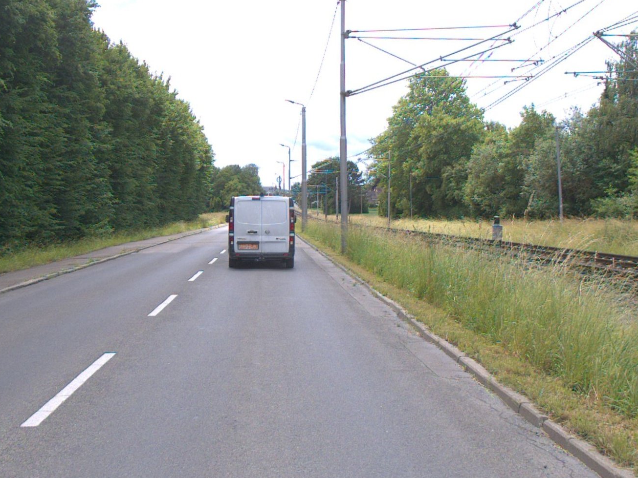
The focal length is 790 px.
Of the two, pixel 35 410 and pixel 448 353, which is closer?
pixel 35 410

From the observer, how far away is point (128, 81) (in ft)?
154

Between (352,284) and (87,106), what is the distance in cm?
2641

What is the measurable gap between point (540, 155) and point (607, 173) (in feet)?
16.8

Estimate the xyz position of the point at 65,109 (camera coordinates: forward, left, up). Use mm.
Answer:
(34686, 11349, 5521)

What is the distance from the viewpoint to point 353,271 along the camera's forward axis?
19.8m

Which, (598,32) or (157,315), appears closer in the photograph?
(157,315)

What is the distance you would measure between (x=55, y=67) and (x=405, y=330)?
26570 mm

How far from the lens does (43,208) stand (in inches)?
1338

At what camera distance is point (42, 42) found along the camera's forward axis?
30436 mm

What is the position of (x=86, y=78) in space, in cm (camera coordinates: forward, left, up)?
(3780, 1131, 748)

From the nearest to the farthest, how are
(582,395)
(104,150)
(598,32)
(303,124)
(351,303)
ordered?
(582,395), (351,303), (598,32), (104,150), (303,124)

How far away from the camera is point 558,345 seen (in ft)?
25.2

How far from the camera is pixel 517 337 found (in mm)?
8494

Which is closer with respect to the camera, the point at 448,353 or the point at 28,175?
the point at 448,353

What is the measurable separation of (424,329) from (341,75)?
17.0 metres

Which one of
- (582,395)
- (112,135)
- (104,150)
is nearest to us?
(582,395)

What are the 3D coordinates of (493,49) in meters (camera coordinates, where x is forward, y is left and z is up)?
(27.35, -5.99, 6.26)

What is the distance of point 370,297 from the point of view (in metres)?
14.6

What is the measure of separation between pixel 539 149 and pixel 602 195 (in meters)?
5.57

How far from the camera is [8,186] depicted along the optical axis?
87.6ft

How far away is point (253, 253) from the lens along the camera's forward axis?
20879 mm

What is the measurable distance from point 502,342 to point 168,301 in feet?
21.0
